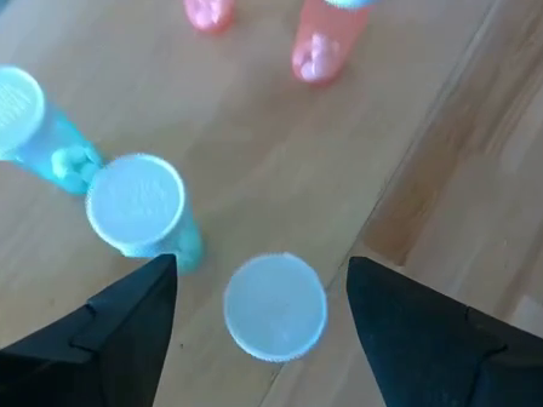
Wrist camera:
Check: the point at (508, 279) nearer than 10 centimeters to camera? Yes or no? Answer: No.
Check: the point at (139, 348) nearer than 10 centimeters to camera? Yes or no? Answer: Yes.
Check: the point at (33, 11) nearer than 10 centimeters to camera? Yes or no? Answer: No.
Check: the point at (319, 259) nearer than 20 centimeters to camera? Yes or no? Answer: Yes.
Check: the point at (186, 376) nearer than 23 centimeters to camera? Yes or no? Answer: Yes.
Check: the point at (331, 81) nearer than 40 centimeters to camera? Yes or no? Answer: Yes.
